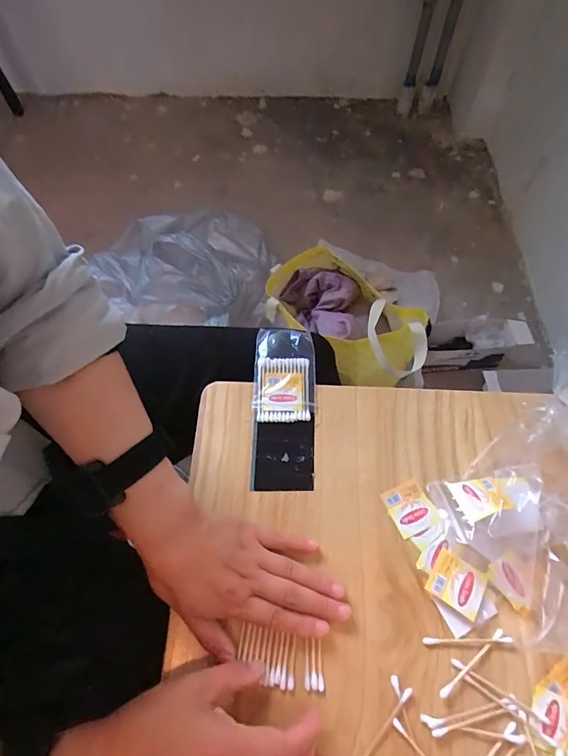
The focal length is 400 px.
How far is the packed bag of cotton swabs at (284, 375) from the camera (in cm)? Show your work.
Endpoints: (287, 329), (283, 423)
Actual size ≈ 10.0 cm
Apparent size = √((287 − 283)² + (423 − 329)²) = 94 px
Distance = focal length × actual size ÷ apparent size = 400 × 10.0 ÷ 94 = 42.6 cm
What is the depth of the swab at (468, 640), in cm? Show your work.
Endpoints: (422, 641), (513, 641)
Actual size ≈ 7.3 cm
Apparent size = 513 − 422 = 91 px
Distance = focal length × actual size ÷ apparent size = 400 × 7.3 ÷ 91 = 32.1 cm
